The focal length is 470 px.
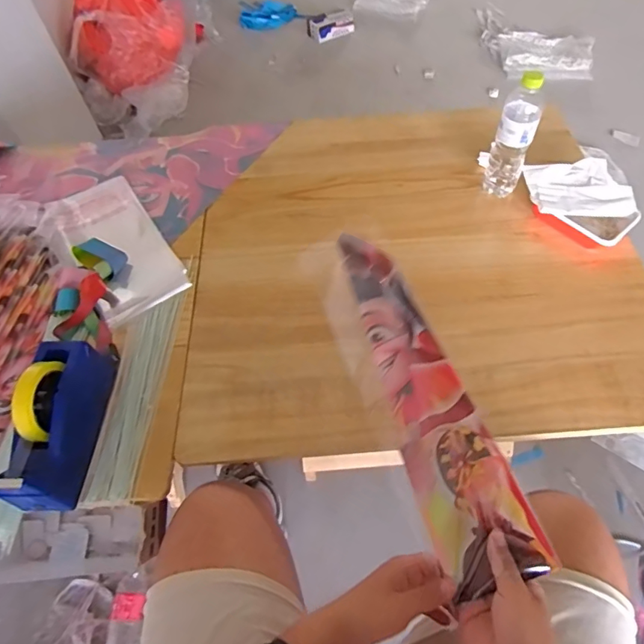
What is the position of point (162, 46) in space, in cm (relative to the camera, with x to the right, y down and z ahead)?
(-61.2, -106.3, 180.0)

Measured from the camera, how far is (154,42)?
69.77 inches

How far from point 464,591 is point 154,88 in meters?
1.968

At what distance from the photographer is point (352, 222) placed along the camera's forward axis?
85.4 centimetres

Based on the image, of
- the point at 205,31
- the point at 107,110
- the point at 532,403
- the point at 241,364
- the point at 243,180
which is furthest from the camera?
the point at 205,31

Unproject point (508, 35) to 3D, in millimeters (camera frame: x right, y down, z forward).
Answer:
(818, -1254, 1978)

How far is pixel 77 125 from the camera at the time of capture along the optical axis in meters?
1.683

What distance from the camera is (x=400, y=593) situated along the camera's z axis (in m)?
0.463

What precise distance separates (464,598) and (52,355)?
577mm

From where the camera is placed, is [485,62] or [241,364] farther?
[485,62]

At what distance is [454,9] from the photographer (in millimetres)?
2146

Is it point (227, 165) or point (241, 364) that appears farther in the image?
point (227, 165)

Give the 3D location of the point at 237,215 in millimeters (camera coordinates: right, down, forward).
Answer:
(-161, -204, 891)

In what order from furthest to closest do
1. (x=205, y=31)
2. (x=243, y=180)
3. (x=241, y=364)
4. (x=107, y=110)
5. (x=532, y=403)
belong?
(x=205, y=31) → (x=107, y=110) → (x=243, y=180) → (x=241, y=364) → (x=532, y=403)

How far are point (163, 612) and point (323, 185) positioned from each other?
2.380 feet

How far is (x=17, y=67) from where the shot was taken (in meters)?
1.393

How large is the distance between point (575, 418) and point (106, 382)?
26.59 inches

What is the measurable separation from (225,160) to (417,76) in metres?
1.340

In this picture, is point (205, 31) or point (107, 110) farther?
point (205, 31)

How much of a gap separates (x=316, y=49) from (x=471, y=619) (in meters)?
2.261

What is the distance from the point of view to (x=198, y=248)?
0.854 meters

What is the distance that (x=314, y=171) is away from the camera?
0.930m

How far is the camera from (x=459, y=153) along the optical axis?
940mm
